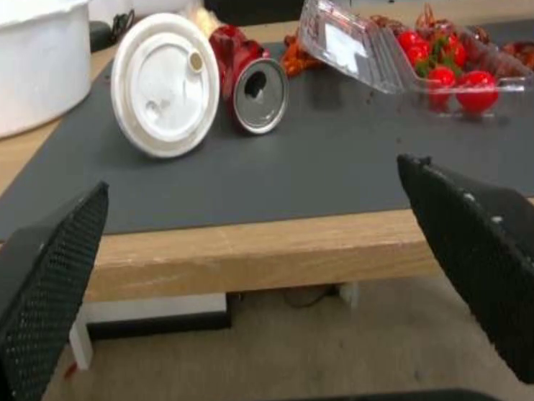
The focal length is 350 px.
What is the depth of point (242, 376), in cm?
101.6
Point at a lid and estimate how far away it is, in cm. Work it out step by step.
Location: (165, 75)
Edge pixels: (111, 85), (219, 85)
Span in pixels = 219 - 111 = 108 px
Real span: about 8.7 cm
Distance from the camera = focal length * real span / span in pixels = 350 * 8.7 / 108 = 28.2 cm
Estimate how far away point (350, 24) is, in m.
0.469
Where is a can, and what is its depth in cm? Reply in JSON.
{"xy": [254, 82], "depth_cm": 31.5}
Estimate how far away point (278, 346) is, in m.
1.080
